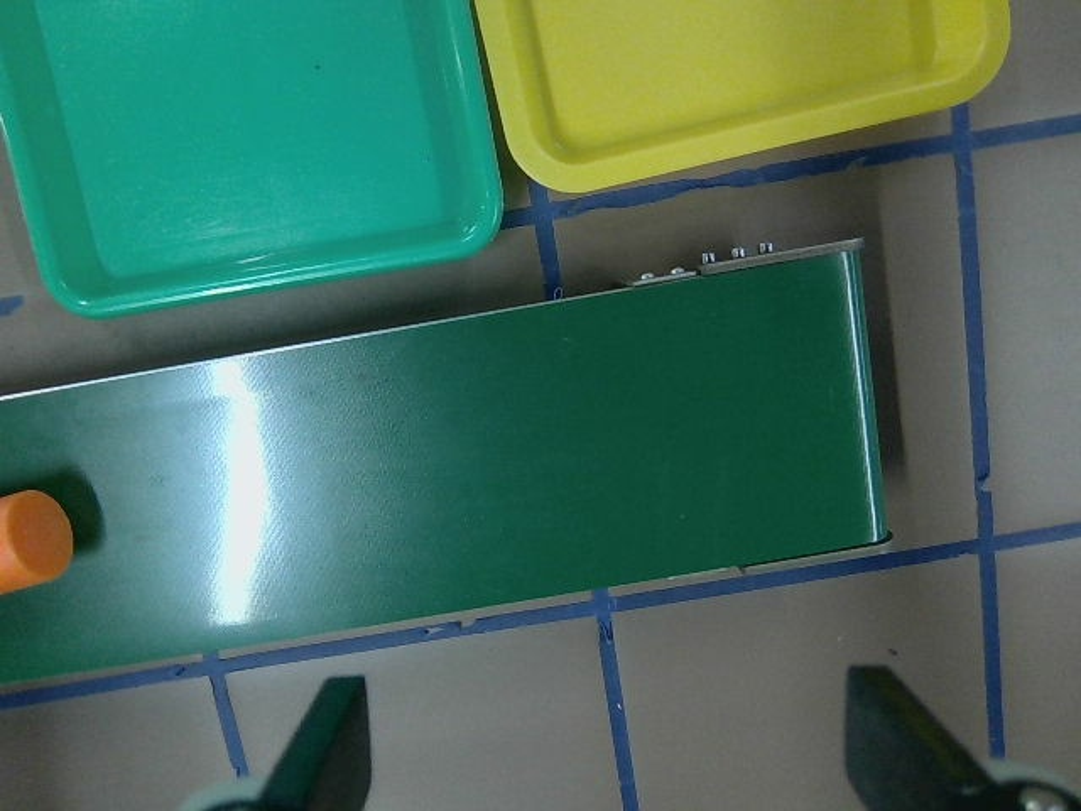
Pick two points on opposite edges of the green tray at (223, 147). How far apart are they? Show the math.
True size: about 25.3 cm
Edge pixels: (12, 157), (494, 157)
Size in the image = 494 - 12 = 482 px
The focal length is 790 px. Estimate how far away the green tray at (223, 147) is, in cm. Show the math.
Depth = focal length * true size / size in the image = 790 * 25.3 / 482 = 41.5 cm
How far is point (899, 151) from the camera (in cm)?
43.4
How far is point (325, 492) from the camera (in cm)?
39.5
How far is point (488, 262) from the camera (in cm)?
44.5
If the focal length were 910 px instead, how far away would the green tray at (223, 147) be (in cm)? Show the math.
Depth = focal length * true size / size in the image = 910 * 25.3 / 482 = 47.8 cm
